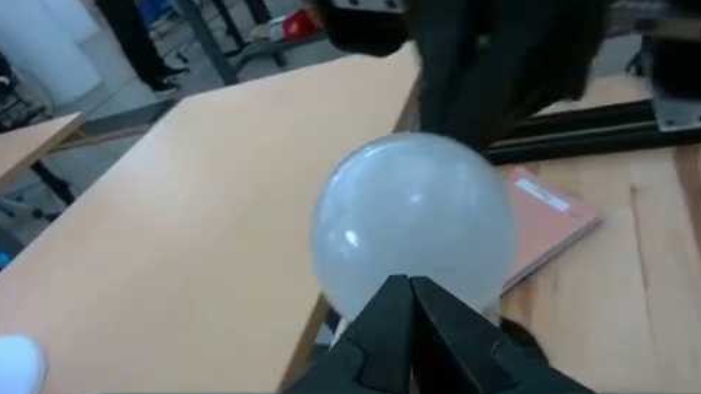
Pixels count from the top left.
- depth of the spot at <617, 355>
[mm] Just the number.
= 348
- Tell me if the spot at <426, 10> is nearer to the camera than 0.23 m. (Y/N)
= Y
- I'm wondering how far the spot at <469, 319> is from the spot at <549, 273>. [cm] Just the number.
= 38.9
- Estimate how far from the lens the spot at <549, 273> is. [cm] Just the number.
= 42.8
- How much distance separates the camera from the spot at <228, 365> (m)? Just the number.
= 0.490
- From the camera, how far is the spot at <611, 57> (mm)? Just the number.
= 656
